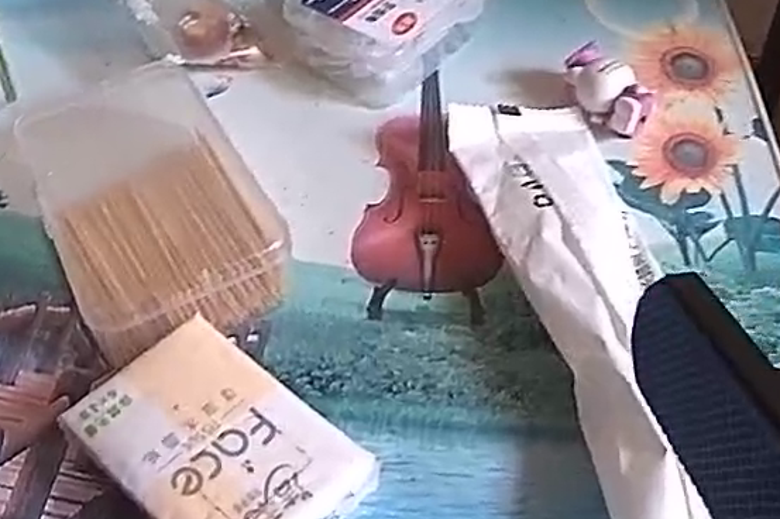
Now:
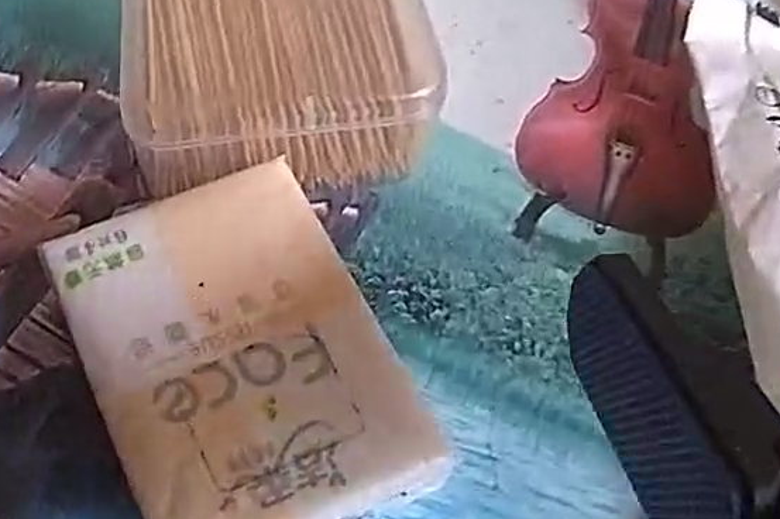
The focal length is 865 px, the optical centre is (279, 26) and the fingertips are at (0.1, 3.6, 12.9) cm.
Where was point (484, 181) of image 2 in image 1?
[337, 290]
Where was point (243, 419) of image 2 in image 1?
[233, 479]
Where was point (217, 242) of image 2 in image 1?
[175, 377]
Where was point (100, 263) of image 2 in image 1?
[105, 415]
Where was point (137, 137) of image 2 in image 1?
[94, 328]
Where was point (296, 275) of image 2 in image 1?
[234, 382]
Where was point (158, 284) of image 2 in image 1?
[148, 415]
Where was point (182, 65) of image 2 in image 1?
[103, 272]
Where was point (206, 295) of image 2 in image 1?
[181, 412]
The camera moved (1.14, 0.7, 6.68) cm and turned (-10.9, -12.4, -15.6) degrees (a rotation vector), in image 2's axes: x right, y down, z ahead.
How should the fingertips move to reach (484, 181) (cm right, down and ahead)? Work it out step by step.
In image 1: (337, 290)
Lens distortion: too large to triangulate
Depth by eye ≈ 15.3 cm
Right of the camera = (x - centre x) * depth / focal length = (484 - 279) * 15.3 / 865 = 3.6 cm
Down from the camera = (y - centre y) * depth / focal length = (181 - 26) * 15.3 / 865 = 2.7 cm
From the fingertips = (right, down, depth) - fingertips = (3.6, 2.7, 15.3) - (0.1, 3.6, 12.9) = (3.5, -0.9, 2.4) cm
Between the fingers? no
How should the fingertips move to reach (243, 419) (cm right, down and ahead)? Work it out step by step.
In image 1: (233, 479)
Lens distortion: too large to triangulate
Depth by eye ≈ 11.3 cm
Right of the camera ≈ -0.5 cm
Down from the camera ≈ 5.5 cm
From the fingertips = (right, down, depth) - fingertips = (-0.5, 5.5, 11.3) - (0.1, 3.6, 12.9) = (-0.6, 1.9, -1.6) cm
Between the fingers? maybe
